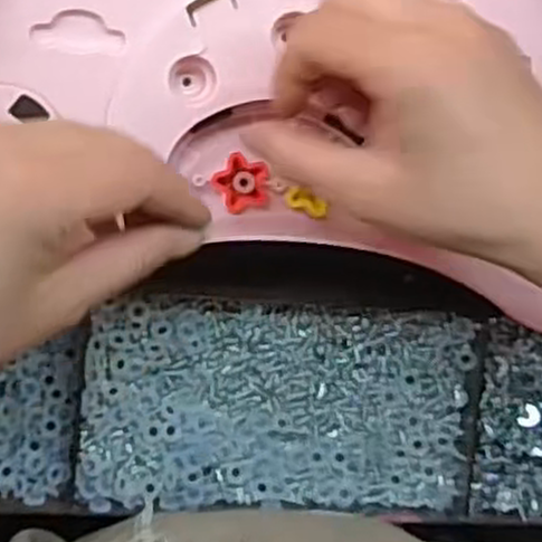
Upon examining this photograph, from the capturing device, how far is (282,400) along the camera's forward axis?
414mm

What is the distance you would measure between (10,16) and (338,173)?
0.520ft

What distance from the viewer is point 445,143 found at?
297 mm

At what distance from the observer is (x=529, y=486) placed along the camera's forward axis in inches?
17.48

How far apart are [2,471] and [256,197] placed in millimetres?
168

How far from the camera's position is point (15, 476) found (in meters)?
0.392

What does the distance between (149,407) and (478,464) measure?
15.9 cm

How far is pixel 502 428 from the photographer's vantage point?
43.8 cm

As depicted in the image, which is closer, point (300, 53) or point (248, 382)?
point (300, 53)

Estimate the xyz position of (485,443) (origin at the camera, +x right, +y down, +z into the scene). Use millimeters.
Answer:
(99, 78, 434)

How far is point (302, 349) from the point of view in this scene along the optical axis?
1.349 feet

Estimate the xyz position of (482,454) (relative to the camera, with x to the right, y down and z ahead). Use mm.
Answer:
(97, 83, 436)

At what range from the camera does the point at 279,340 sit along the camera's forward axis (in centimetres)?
40.7

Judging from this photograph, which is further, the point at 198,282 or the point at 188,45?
the point at 198,282

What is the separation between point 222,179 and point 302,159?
0.075 metres

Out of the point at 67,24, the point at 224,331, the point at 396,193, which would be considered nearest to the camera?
the point at 396,193

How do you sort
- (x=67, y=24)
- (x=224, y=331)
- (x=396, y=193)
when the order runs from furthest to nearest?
(x=224, y=331), (x=67, y=24), (x=396, y=193)

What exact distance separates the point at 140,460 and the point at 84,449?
0.026m

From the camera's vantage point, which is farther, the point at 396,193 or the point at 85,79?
the point at 85,79

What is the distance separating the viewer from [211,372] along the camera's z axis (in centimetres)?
40.4

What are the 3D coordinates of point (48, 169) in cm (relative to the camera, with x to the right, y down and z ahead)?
(-6.7, -3.0, 25.1)

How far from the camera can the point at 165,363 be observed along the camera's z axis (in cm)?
39.7

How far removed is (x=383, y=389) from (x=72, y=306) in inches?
7.32
